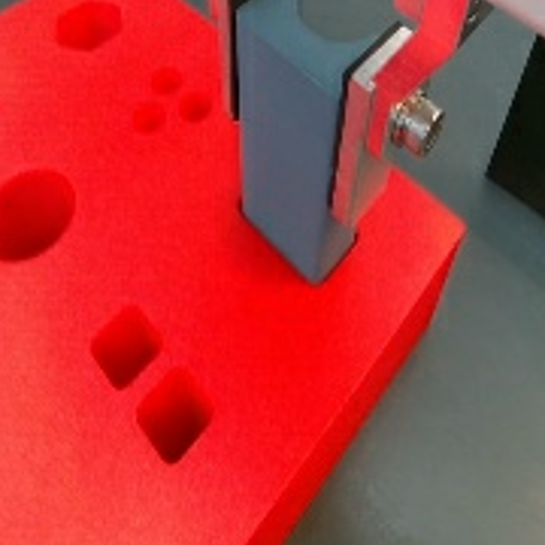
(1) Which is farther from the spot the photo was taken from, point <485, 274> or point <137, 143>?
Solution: point <485, 274>
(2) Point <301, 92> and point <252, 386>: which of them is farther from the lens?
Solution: point <252, 386>
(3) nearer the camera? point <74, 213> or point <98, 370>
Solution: point <98, 370>
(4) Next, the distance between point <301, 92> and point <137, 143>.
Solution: ~95 millimetres
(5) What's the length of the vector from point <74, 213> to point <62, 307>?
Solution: ~32 millimetres
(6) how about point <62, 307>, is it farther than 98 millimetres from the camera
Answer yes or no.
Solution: yes
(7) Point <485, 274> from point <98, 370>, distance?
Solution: ~174 millimetres
